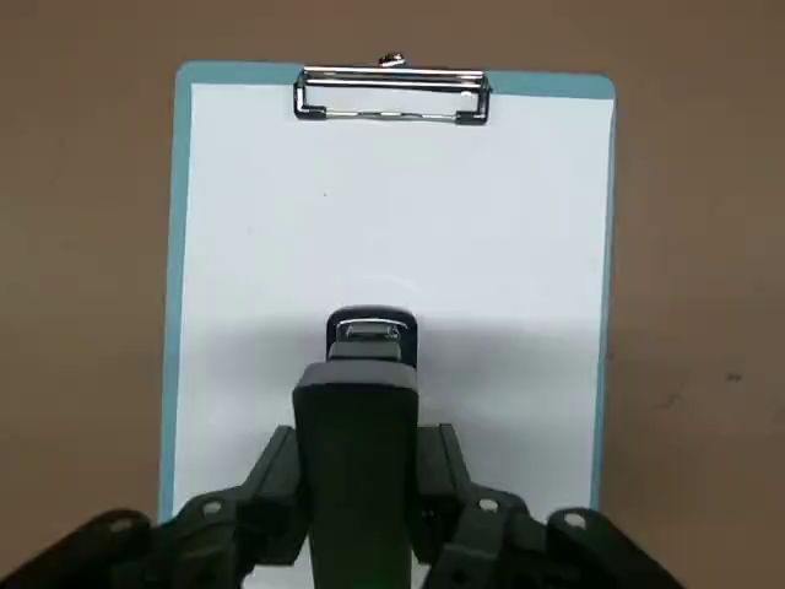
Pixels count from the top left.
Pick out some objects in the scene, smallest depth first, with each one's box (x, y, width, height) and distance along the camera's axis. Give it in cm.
- white paper sheet: [173, 85, 440, 432]; 23.5 cm
- blue clipboard: [158, 61, 458, 459]; 23.8 cm

